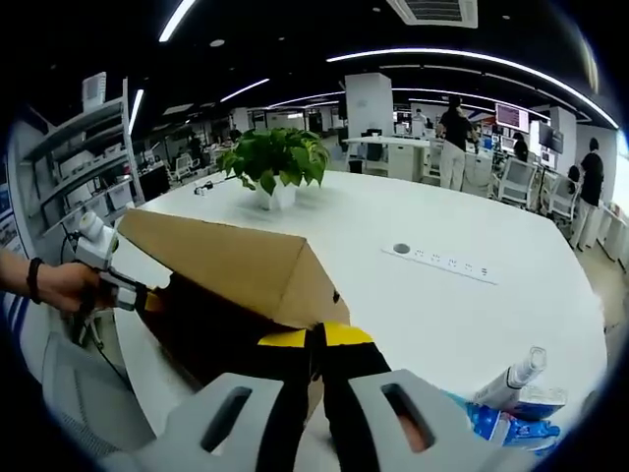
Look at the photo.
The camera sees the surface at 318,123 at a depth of five hundred sixty-three centimetres.
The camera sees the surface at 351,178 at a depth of one hundred centimetres.
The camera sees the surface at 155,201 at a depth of one hundred seventeen centimetres.
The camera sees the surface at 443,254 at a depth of forty-two centimetres.
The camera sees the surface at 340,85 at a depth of four hundred eighty-three centimetres.
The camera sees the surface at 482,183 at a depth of two hundred one centimetres.
